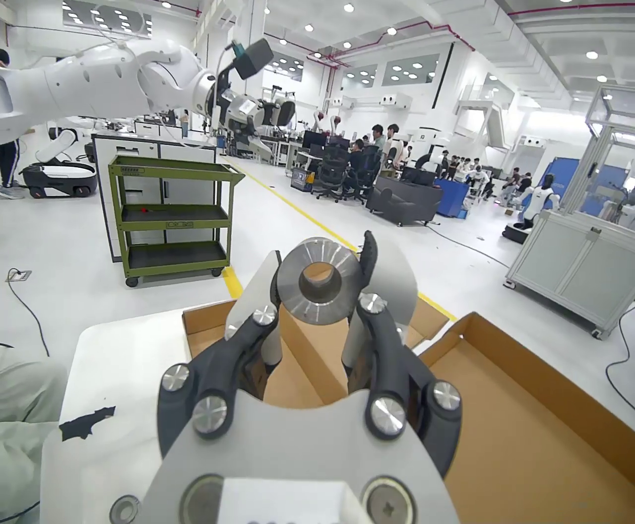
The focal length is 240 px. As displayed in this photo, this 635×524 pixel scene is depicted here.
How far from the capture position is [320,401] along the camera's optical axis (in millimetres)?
440

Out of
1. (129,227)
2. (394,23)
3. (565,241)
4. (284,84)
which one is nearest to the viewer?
(129,227)

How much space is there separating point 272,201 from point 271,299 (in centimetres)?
330.5

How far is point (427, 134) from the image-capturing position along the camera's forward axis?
297.9cm

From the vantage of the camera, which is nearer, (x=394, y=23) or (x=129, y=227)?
(x=129, y=227)

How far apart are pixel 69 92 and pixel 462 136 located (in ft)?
21.843

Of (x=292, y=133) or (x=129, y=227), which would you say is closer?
(x=129, y=227)

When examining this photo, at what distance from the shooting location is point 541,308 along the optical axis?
2002 mm

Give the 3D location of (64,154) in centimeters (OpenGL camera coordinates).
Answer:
(-276.7, 109.4, -247.9)

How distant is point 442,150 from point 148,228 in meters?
3.361

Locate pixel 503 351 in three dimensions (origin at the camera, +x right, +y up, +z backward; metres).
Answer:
(0.280, -0.144, -0.328)

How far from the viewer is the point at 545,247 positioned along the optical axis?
1.969 meters

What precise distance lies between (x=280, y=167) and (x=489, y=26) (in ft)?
14.562

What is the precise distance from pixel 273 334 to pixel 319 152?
3917 millimetres

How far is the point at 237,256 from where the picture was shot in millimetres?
1901

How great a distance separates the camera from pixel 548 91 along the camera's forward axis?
184.53 inches

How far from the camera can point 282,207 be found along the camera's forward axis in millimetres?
3173

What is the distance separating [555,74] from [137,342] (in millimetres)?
8041

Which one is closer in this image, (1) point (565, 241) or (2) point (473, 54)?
(1) point (565, 241)

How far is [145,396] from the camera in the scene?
0.405m

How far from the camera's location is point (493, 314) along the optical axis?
1.831 m

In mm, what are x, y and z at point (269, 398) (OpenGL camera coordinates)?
(-78, -272, -433)

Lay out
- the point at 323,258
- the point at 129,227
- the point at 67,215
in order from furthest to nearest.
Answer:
the point at 67,215, the point at 129,227, the point at 323,258
